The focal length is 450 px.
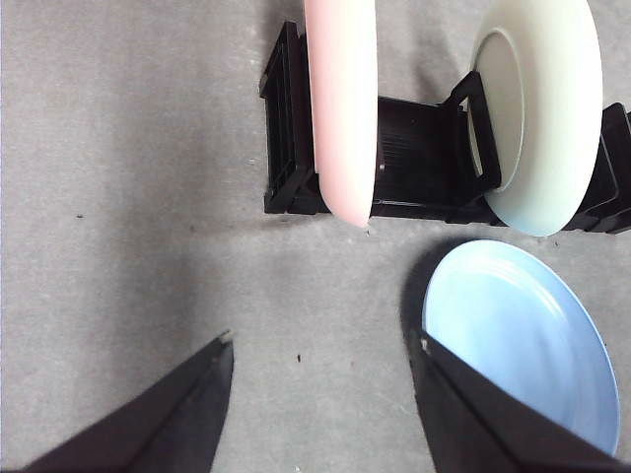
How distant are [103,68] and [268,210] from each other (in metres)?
0.166

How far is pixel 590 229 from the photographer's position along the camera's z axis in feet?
1.580

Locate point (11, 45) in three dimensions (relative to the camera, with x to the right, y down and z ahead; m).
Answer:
(-0.226, -0.139, 0.324)

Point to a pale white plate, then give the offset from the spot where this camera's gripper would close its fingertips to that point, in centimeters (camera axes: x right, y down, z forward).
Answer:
[542,108], offset (13.1, -10.7, 14.8)

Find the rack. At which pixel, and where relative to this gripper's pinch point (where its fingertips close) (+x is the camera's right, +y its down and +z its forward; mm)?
(414, 159), offset (85, -103, 297)

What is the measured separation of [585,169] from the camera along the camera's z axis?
26.7 centimetres

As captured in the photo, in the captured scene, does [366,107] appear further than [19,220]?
No

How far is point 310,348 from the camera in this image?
334mm

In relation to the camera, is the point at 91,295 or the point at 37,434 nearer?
the point at 37,434

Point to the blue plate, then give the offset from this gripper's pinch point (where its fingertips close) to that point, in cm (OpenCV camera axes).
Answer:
[512, 326], offset (17.0, 5.1, 28.3)

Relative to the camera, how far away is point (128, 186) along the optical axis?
323 millimetres

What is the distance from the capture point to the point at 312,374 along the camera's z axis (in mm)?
329

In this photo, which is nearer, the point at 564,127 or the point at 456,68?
the point at 564,127

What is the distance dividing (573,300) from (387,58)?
0.293 m

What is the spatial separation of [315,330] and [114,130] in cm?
21.1

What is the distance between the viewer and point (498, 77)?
1.096 feet

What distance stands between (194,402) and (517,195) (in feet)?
0.966

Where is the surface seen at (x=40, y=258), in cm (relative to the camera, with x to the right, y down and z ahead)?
(-18.1, 1.4, 28.9)

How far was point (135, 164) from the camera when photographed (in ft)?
1.084

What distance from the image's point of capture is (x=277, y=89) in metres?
0.346
